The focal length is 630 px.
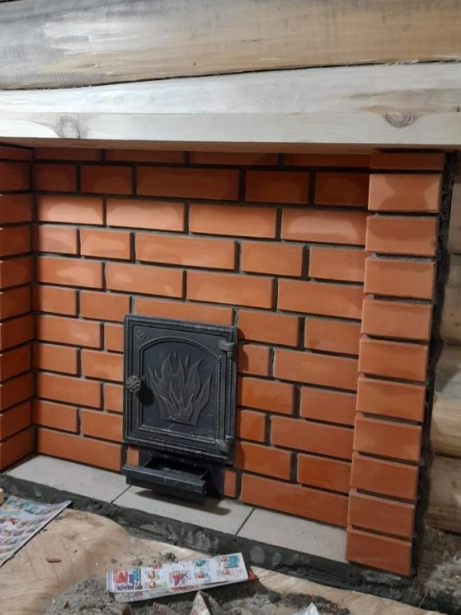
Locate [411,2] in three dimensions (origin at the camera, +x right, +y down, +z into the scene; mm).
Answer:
(469, -787, 1626)

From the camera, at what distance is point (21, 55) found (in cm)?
206

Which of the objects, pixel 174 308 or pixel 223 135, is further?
pixel 174 308

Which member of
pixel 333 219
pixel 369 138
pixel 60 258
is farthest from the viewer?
pixel 60 258

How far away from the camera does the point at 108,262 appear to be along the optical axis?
2.25 meters

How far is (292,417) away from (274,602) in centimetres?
54

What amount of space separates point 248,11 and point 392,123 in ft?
1.85

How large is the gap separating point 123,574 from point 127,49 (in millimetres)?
1600

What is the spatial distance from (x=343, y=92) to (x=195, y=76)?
1.49 ft

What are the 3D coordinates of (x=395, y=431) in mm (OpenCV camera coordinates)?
(456, 342, 1800)

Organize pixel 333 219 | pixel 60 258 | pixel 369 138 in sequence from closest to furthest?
pixel 369 138 < pixel 333 219 < pixel 60 258

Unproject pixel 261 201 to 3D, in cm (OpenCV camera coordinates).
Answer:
(10, -34, 201)

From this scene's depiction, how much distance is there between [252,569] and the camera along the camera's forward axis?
199 cm

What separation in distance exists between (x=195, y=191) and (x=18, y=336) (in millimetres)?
879

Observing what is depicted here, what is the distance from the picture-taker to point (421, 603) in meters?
1.89

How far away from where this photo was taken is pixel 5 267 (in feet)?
7.35

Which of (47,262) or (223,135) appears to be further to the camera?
(47,262)

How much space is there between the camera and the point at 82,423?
2.40 meters

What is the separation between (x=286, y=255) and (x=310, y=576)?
976 mm

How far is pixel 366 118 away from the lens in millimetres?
1570

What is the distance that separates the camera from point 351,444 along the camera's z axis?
6.63ft

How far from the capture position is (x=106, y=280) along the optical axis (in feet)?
7.42
